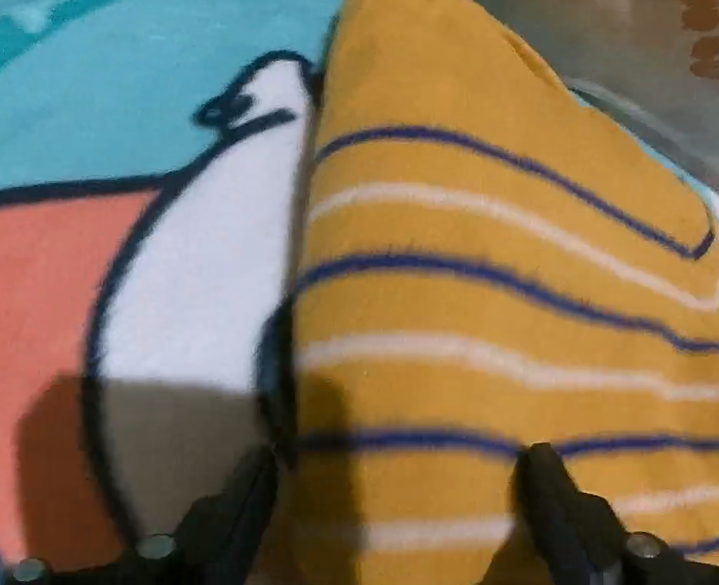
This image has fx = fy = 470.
From this vantage point, how far off is the spot at [434, 540]? In inches, please.
Approximately 3.6 in.
Range to the spot at [35, 164]? In inches, please.
Approximately 5.6 in.
Work out how far the spot at [158, 86] is from the camera's viewpoint. In inches, please.
Approximately 6.7 in.
Compare the depth of the spot at [572, 300] and the spot at [492, 380]. Which is farther?
The spot at [572, 300].
Guess how far the spot at [147, 481] is from the lens. In inches, please.
Approximately 4.8 in.
Distance of the spot at [202, 155] from the lens? In inches, please.
Approximately 6.5 in.
Distance, the spot at [158, 86] to the spot at [35, 164]? In inches, please.
Approximately 2.3 in.
